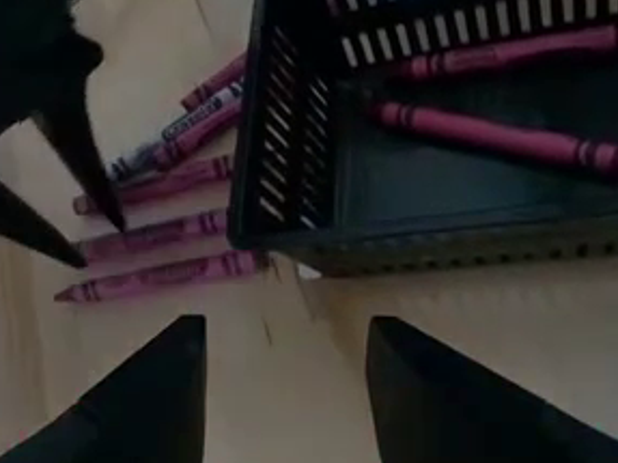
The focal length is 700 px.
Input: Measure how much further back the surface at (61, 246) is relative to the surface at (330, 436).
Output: 1.5 in
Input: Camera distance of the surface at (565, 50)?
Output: 9.8 in
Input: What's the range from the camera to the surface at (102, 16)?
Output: 14.2 in
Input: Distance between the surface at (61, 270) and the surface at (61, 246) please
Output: 1.3 in
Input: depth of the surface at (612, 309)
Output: 8.2 in
